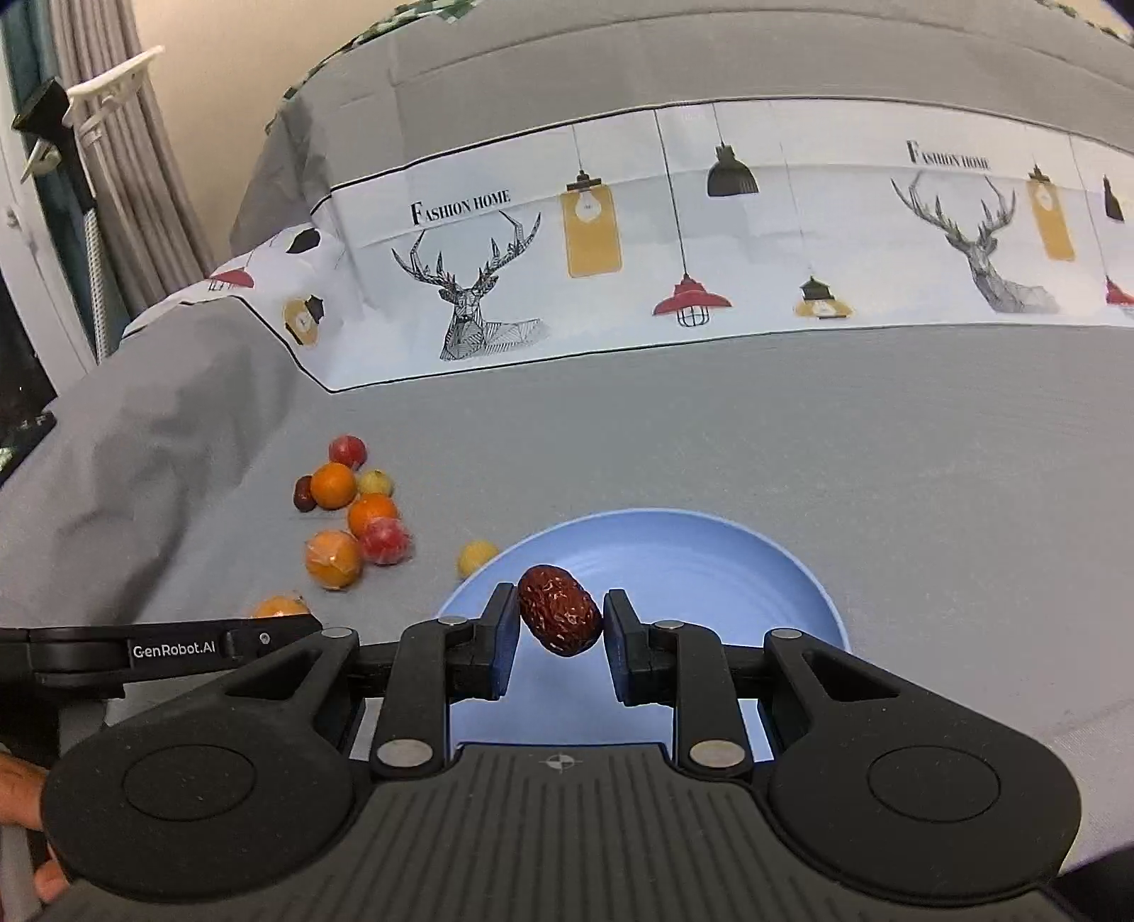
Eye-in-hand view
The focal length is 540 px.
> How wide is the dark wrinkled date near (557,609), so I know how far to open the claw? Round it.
around 2 cm
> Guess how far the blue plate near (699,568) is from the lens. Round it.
around 27 cm
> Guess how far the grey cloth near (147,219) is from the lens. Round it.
around 73 cm
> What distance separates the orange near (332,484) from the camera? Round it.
around 39 cm
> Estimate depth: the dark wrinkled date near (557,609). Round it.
around 14 cm
